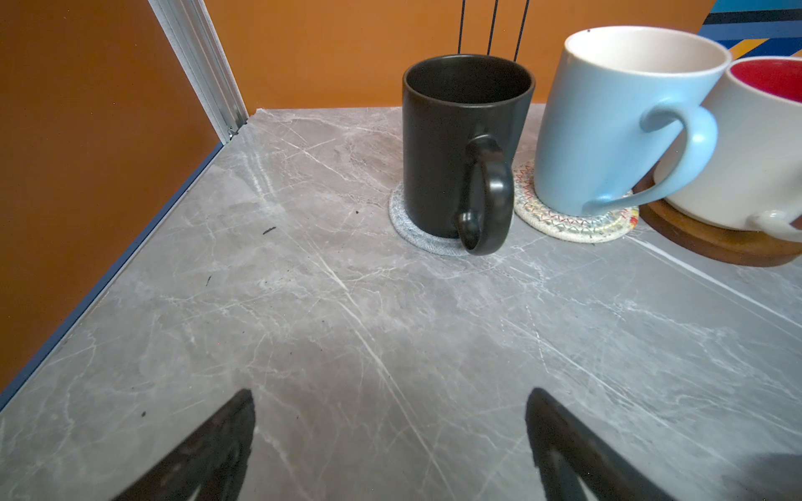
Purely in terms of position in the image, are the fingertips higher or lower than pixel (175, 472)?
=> higher
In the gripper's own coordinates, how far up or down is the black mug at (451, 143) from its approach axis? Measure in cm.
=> 6.4 centimeters up
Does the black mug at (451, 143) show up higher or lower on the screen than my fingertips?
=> higher
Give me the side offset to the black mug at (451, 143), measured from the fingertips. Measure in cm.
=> 3.7 centimeters to the right
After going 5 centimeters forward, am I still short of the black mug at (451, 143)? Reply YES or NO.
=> YES
